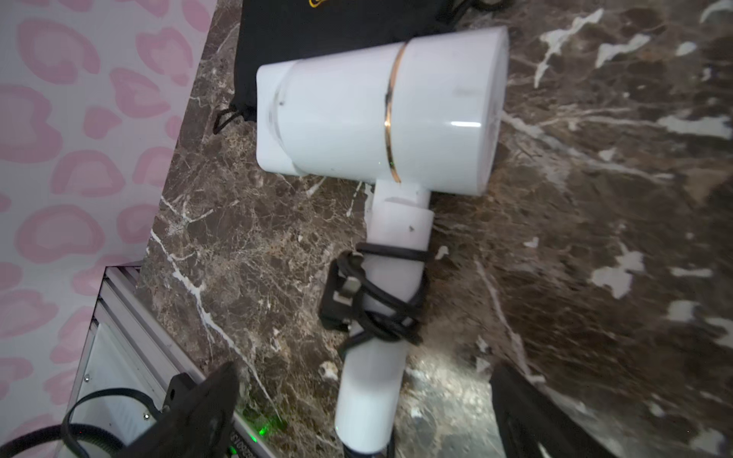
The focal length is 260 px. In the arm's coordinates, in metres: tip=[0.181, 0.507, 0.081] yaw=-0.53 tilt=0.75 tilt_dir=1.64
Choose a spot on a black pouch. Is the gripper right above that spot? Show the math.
Black pouch: pixel (286, 29)
Spot straight below the gripper: (400, 348)
Error right in the picture ≈ -0.117 m
Error up in the picture ≈ 0.239 m
Picture right, in the arm's axes = (cos(yaw), sin(yaw)) = (cos(-0.53), sin(-0.53)) = (0.863, -0.506)
Picture up, in the arm's axes = (-sin(yaw), cos(yaw)) = (0.506, 0.863)
Move = error right × picture right + error up × picture up = -0.117 × (0.863, -0.506) + 0.239 × (0.506, 0.863) = (0.020, 0.265) m
New position = tip + move = (0.181, 0.507) + (0.020, 0.265) = (0.201, 0.772) m
Distance to move = √(0.020² + 0.265²) = 0.266 m
Lined up (within 0.02 m)? 0.266 ≥ 0.02, so no
